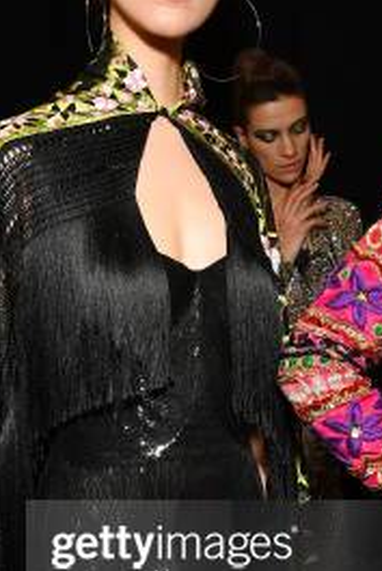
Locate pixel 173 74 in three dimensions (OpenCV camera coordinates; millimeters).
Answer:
(-21, -256, 1512)

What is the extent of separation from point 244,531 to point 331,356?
0.27 m

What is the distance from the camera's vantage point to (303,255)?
90.9 inches

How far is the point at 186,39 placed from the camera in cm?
169

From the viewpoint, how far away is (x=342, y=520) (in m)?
1.62

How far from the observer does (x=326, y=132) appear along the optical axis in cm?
262

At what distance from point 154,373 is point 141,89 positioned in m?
0.36

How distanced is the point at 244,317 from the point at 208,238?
0.34 feet

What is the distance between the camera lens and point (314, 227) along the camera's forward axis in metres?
2.33

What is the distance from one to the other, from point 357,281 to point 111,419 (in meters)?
0.31

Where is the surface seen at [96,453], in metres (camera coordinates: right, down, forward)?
(-0.10, 0.19, 1.35)

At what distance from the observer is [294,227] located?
2.32 metres

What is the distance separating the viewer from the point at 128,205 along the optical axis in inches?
54.8

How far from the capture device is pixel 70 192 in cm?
137

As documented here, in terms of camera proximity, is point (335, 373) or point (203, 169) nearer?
point (335, 373)

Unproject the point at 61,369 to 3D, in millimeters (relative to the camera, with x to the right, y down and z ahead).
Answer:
(-141, 92, 1338)

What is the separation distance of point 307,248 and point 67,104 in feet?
3.12

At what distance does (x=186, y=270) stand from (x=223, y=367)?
0.12 m

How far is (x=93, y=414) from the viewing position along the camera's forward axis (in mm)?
1356
